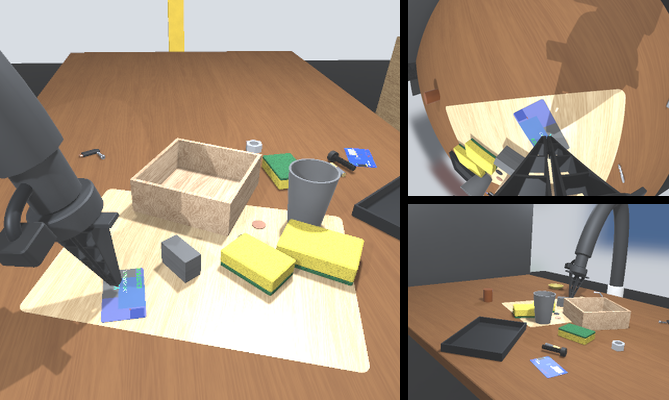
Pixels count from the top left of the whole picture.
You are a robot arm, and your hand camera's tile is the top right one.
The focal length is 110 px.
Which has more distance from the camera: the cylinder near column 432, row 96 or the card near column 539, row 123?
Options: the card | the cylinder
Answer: the cylinder
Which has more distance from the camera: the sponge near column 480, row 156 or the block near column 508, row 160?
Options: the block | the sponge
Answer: the sponge
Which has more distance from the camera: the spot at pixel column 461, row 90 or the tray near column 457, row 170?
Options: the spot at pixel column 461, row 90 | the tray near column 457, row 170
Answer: the tray near column 457, row 170
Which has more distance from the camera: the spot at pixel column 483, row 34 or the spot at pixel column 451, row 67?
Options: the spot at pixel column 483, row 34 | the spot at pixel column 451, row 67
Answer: the spot at pixel column 451, row 67
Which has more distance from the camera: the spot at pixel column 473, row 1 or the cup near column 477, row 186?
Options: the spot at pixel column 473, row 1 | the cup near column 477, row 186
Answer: the cup near column 477, row 186
